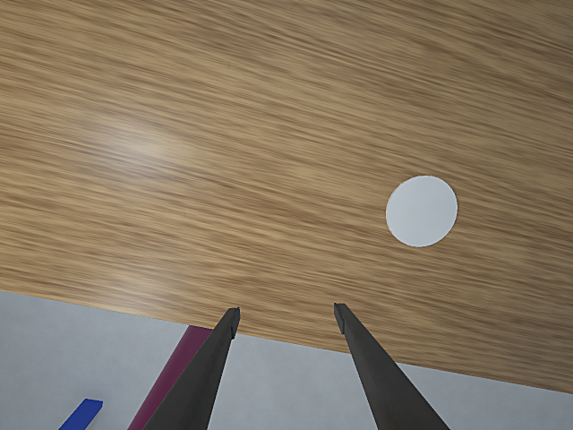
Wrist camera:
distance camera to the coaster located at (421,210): 27.4 cm.
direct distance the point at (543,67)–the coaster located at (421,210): 20.6 cm.
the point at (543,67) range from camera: 26.0 cm.
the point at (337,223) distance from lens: 27.6 cm.
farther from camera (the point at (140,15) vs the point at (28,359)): The point at (28,359).
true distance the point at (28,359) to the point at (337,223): 177.8 cm.
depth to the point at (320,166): 26.5 cm.
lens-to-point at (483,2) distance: 24.6 cm.
